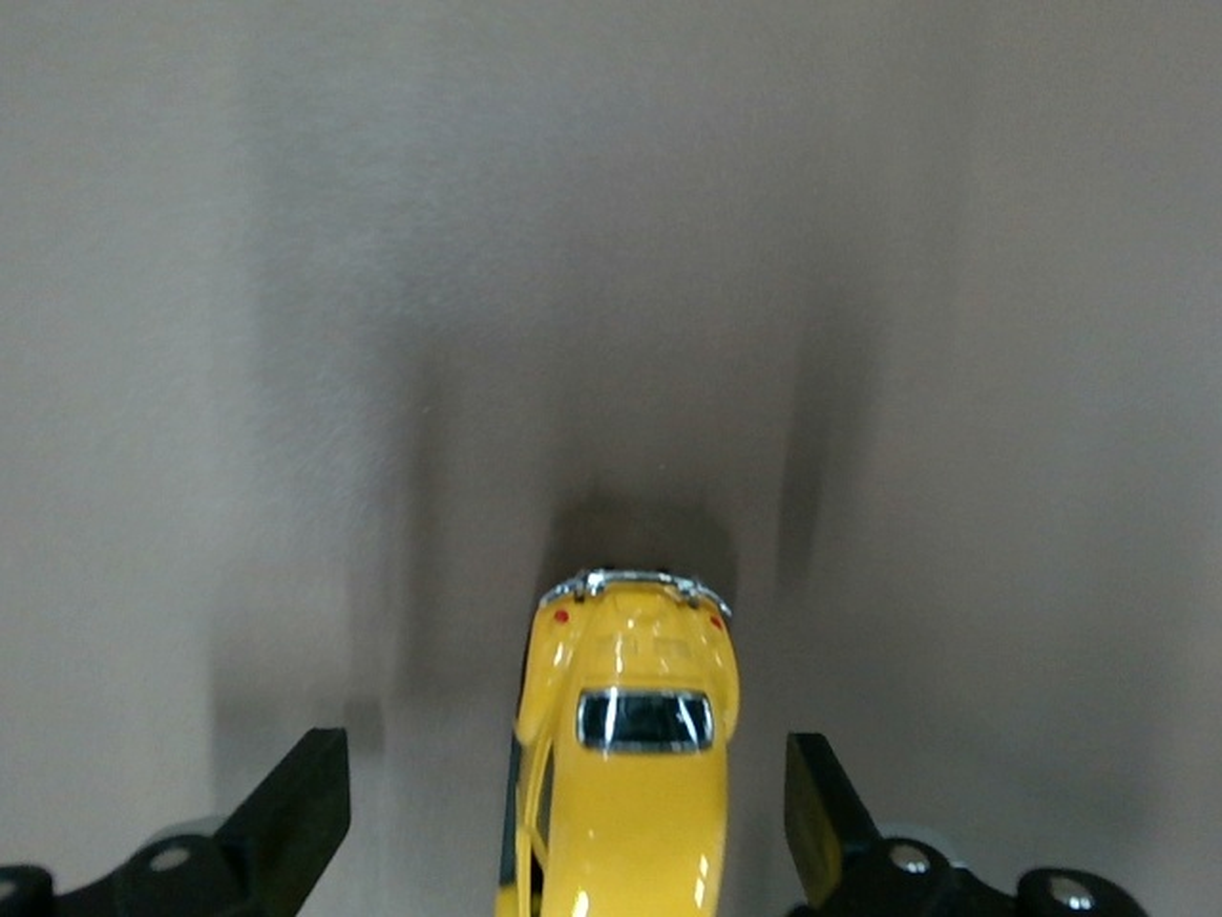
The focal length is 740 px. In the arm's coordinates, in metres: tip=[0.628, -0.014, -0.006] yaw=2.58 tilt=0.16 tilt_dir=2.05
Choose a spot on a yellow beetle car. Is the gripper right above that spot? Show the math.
Yellow beetle car: pixel (631, 765)
Where the gripper would land: (570, 746)
Gap right in the image ~ 0.008 m
Gap up in the image ~ 0.018 m, ignoring height (the point only appears below the landing spot because of the viewpoint)
Image right, in the arm's axes = (cos(yaw), sin(yaw)) = (cos(2.58), sin(2.58)) = (-0.846, 0.533)
Image up, in the arm's axes = (-sin(yaw), cos(yaw)) = (-0.533, -0.846)
Move = gap right * image right + gap up * image up = 0.008 * (-0.846, 0.533) + 0.018 * (-0.533, -0.846) = (-0.016, -0.011) m
New position = tip + move = (0.628, -0.014) + (-0.016, -0.011) = (0.612, -0.025) m
Length of the move = sqrt((-0.016)**2 + (-0.011)**2) = 0.019 m
Lined up (within 0.02 m)? 0.019 < 0.02, so yes
